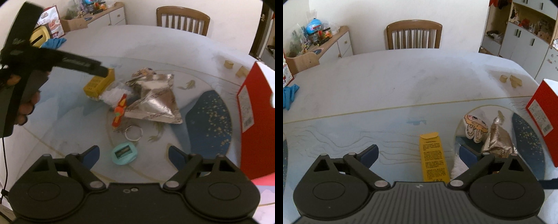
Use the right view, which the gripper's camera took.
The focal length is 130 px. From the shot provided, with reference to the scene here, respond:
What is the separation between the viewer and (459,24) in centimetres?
95.3

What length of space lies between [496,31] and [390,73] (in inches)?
123.75

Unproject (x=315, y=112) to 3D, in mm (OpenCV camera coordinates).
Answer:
(-259, -5, 246)

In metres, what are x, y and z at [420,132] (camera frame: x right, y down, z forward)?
(0.002, 0.030, 0.229)

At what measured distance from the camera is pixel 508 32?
162.2 cm

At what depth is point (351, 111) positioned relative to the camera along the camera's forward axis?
0.829 ft

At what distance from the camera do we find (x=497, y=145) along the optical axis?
16.3cm

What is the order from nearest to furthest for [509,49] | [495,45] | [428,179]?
[428,179], [509,49], [495,45]

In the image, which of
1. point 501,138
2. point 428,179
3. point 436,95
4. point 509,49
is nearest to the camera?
point 428,179

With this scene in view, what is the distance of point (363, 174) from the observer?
6.9 cm

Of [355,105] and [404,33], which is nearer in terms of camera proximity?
[355,105]

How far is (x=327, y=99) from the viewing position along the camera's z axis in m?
0.28

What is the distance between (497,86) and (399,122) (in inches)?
12.38

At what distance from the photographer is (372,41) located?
3.081 ft

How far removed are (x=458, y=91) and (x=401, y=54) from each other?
0.26 m

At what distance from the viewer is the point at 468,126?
206 millimetres

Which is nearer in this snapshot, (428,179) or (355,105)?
(428,179)

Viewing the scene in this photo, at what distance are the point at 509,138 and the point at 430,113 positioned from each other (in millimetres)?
159

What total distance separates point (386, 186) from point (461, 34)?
1.36 m

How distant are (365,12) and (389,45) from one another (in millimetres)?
374

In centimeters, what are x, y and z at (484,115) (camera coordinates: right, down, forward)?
(14.4, 0.1, 26.0)

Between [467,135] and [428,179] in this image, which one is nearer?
[428,179]

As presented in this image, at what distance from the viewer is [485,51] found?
95.02 inches
